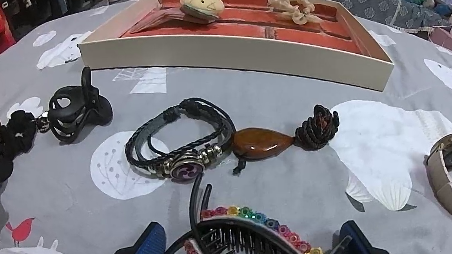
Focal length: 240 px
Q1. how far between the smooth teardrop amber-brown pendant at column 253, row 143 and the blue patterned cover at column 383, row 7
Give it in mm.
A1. roughly 1764 millimeters

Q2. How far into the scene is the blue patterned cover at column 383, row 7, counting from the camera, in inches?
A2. roughly 48.7 inches

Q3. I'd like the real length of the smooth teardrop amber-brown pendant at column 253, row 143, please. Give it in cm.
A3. roughly 3.6 centimeters

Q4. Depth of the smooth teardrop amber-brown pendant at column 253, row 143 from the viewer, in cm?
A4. roughly 15.4 centimeters

